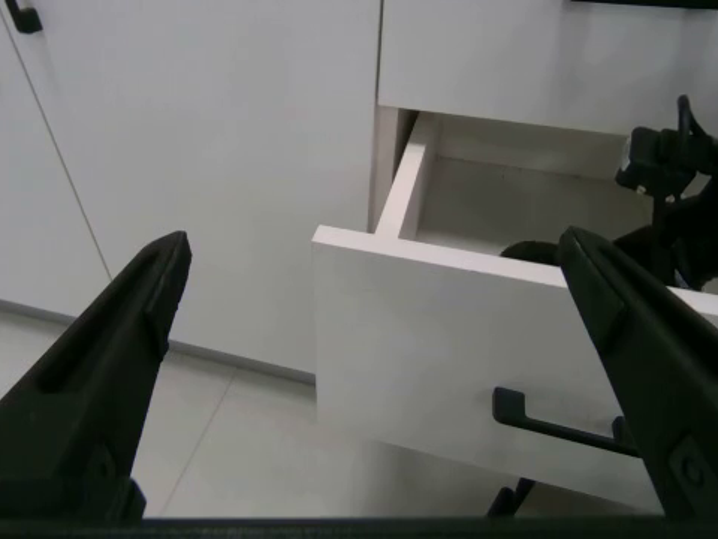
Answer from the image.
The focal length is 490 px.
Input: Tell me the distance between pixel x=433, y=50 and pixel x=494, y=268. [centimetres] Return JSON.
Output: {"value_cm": 21.9}
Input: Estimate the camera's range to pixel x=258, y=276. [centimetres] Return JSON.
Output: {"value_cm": 58.6}
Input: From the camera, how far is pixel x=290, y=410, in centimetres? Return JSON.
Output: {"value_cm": 72.7}
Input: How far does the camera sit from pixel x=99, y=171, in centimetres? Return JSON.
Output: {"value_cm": 54.0}
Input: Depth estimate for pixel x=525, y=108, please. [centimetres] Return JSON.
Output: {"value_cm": 40.9}
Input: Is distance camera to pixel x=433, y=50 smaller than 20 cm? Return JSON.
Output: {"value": false}
